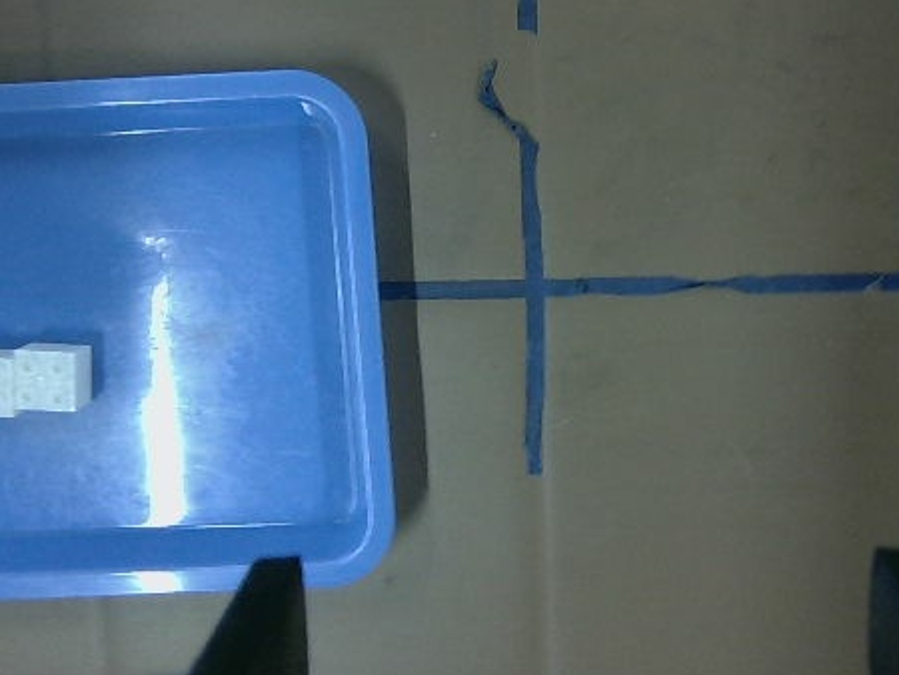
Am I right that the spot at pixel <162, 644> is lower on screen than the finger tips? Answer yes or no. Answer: yes
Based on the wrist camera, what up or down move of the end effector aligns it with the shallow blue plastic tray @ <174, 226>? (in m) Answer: up: 0.026 m
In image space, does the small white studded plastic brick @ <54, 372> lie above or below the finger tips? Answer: above
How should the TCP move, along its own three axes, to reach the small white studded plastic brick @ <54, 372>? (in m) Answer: left: 0.251 m, then down: 0.048 m, then forward: 0.318 m
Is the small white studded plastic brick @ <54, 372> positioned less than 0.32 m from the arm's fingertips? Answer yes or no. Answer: no
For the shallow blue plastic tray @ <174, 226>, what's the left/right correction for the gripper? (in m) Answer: left: 0.193 m
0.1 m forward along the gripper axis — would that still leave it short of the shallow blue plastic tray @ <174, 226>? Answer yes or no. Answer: yes
